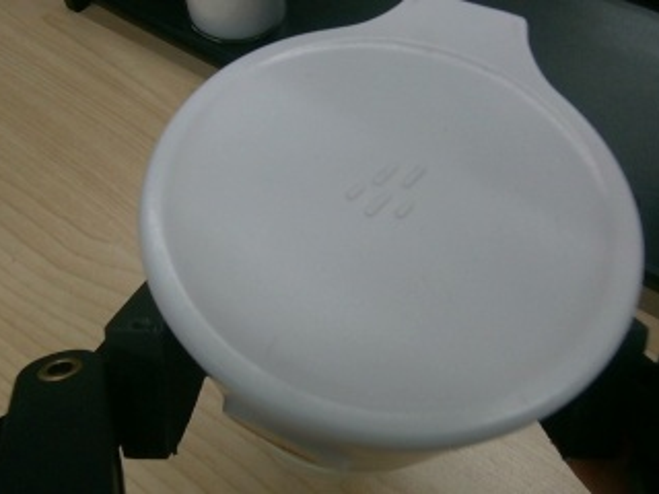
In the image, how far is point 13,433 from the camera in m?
0.053

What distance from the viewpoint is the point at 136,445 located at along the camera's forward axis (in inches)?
2.81

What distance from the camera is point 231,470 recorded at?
16.0 centimetres

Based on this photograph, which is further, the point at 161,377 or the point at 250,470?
the point at 250,470

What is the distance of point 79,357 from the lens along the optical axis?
0.066 m

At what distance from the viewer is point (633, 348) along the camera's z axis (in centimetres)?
7.2

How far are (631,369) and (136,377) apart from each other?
0.078m

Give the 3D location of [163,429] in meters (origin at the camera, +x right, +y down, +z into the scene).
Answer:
(-0.027, 0.029, 0.071)

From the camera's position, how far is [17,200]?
20.7 cm

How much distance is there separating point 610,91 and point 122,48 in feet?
0.912

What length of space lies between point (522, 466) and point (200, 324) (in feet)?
0.510

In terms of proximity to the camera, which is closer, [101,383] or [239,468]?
[101,383]

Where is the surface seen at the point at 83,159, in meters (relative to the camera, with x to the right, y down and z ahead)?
(-0.124, -0.044, 0.220)

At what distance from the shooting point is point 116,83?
246mm

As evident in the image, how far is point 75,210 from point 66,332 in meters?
0.060

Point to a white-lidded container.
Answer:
[394,237]

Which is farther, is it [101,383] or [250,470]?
[250,470]

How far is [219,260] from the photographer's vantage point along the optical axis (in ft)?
0.210
